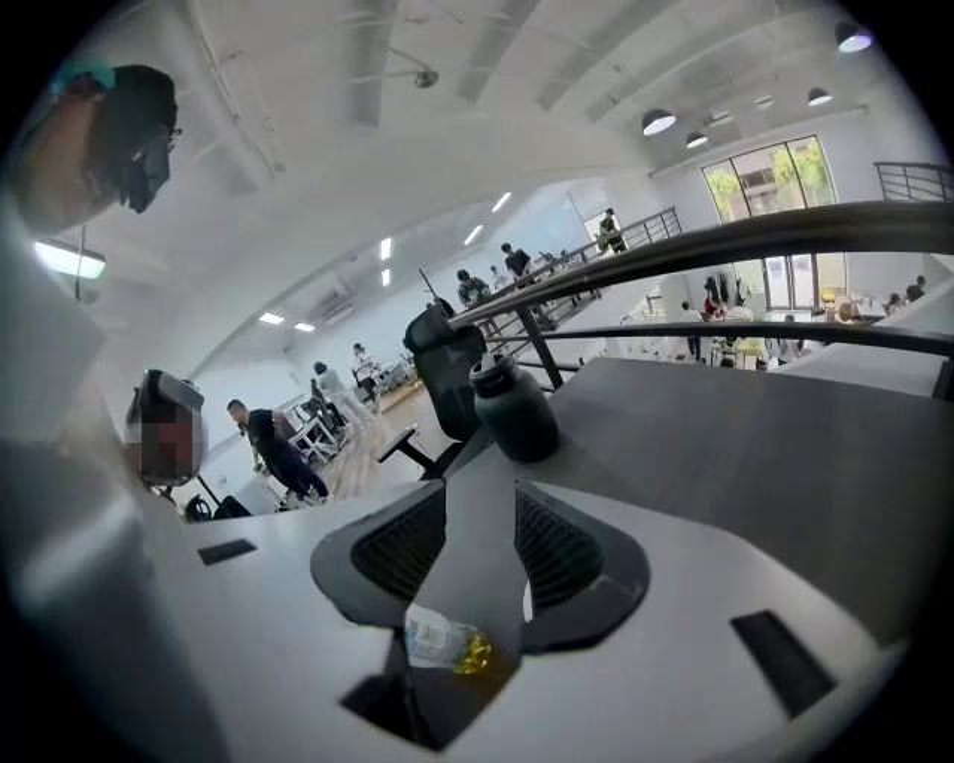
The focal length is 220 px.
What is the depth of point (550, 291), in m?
0.696
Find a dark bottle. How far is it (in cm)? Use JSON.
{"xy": [515, 403], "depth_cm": 37.4}
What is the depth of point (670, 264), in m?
0.347
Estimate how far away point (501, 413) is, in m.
0.381
